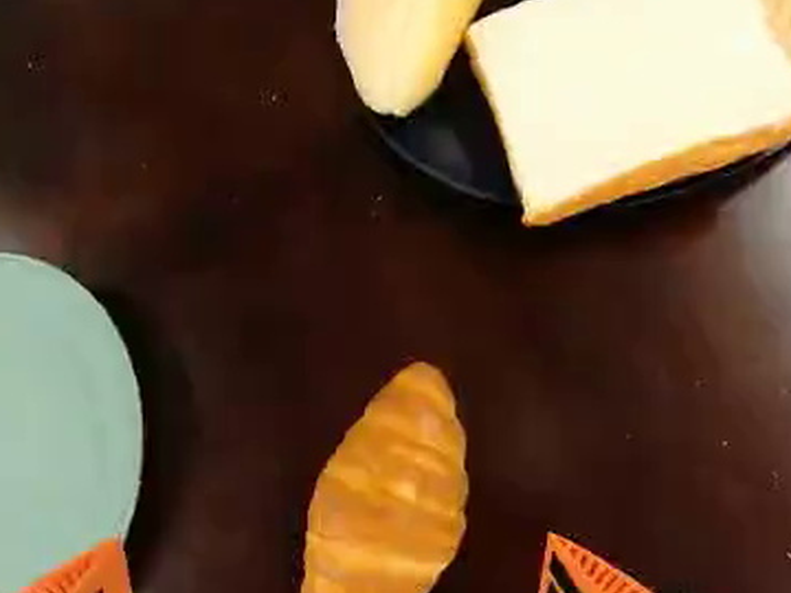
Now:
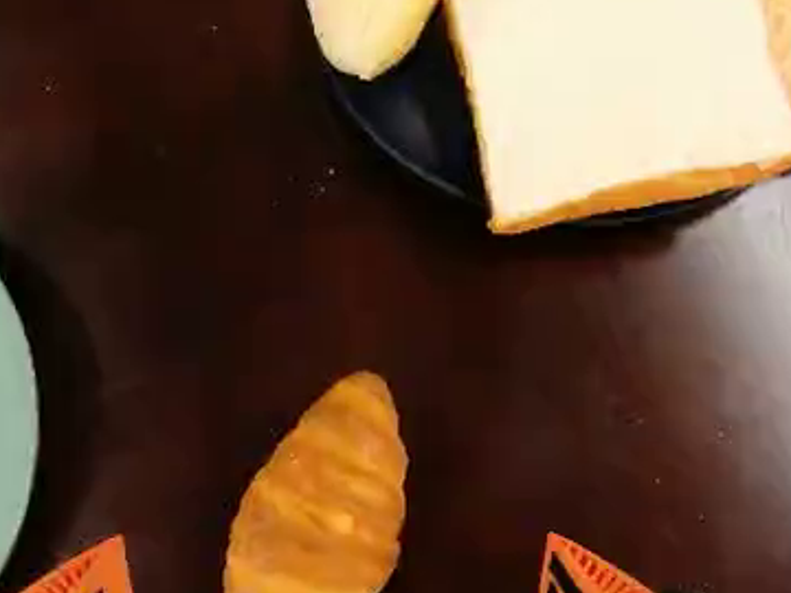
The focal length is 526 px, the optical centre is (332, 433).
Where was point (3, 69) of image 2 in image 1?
[109, 156]
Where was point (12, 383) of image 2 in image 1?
[122, 403]
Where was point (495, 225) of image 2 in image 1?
[528, 218]
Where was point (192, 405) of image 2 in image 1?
[270, 410]
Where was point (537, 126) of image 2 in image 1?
[558, 128]
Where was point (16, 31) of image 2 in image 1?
[118, 126]
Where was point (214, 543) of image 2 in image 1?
[295, 530]
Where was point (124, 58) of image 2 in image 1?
[202, 133]
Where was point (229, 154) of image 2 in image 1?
[291, 197]
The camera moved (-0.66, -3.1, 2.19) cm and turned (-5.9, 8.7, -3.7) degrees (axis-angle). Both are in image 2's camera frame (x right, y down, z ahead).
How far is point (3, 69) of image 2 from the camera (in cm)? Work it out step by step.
Match in image 1: (109, 156)
Lens distortion: too large to triangulate
Depth ≈ 26.9 cm
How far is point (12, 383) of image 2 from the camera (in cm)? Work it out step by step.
Match in image 1: (122, 403)
Lens distortion: small
Without the rotation = (122, 403) rotated by (5.9, -8.7, 3.7) degrees = (24, 326)
Disparity in y = 326 − 383 = -57 px
Pixels from centre = 326 − 433 = -107 px
Depth = (focal length × move down − pixels from centre × move ahead) / disparity = (526 × (-3.1) − (-107) × 2.19) / (-57) = (-1630.6 − (-234.33)) / (-57) = -1396.27 / (-57) = 24.5 cm
